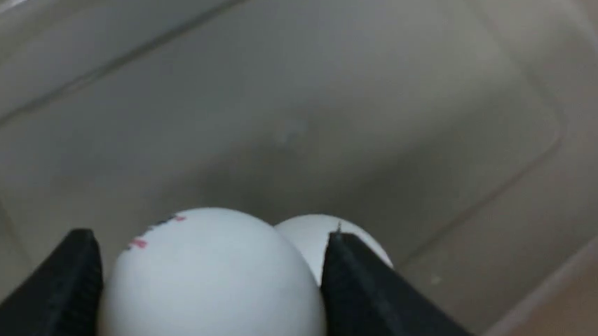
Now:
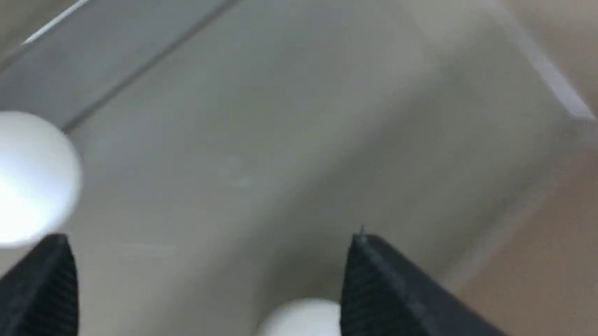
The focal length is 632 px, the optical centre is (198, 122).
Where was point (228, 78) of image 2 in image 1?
[308, 49]
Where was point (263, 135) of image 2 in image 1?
[339, 115]
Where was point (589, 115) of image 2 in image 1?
out of view
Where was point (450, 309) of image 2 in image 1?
on the gripper
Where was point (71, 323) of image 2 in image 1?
on the gripper
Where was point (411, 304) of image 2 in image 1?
on the gripper
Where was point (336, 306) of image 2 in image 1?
on the gripper
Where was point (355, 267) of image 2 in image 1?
on the gripper
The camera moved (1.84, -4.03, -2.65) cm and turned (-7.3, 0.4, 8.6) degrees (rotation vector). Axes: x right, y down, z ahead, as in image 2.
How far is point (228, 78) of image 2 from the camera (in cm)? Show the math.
In image 1: (308, 49)
Lens distortion: small
Without the rotation = (308, 49) rotated by (7.3, -0.4, -8.6) degrees = (288, -50)
Parallax in y = -50 - 78 = -128 px
Pixels from centre = -50 - 122 = -172 px
Depth = (focal length * move down - pixels from centre * move ahead) / parallax = (632 * (-4.03) - (-172) * (-2.65)) / (-128) = (-2546.96 - 455.8) / (-128) = -3002.76 / (-128) = 23.5 cm
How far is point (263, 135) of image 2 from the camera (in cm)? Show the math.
In image 1: (339, 115)
Lens distortion: small
Without the rotation = (339, 115) rotated by (7.3, -0.4, -8.6) degrees = (327, 13)
Parallax in y = 13 - 135 = -122 px
Pixels from centre = 13 - 122 = -109 px
Depth = (focal length * move down - pixels from centre * move ahead) / parallax = (632 * (-4.03) - (-109) * (-2.65)) / (-122) = (-2546.96 - 288.85) / (-122) = -2835.81 / (-122) = 23.2 cm
